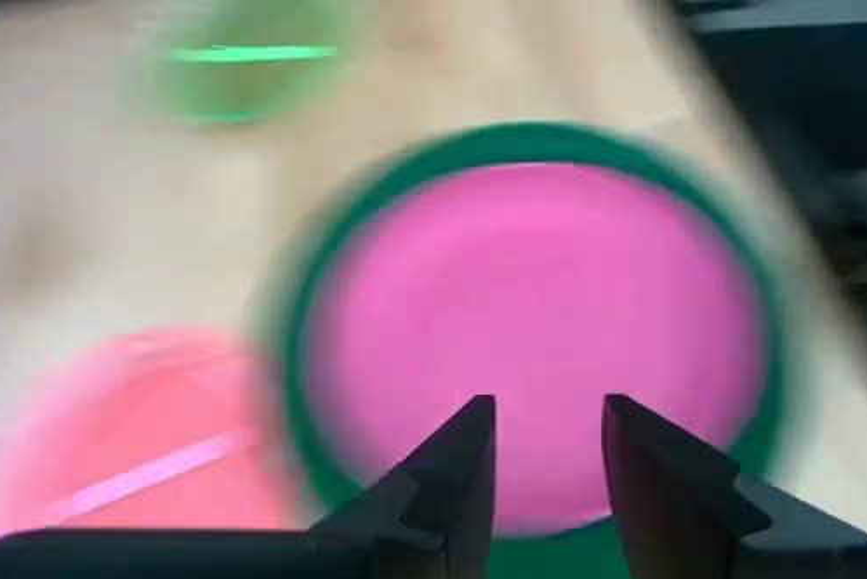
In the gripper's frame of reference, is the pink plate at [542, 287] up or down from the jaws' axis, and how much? Down: 3.5 cm
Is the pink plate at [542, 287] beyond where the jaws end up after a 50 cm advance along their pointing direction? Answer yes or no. No
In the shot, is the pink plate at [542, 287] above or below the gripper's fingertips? Above
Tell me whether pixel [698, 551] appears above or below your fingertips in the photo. Below
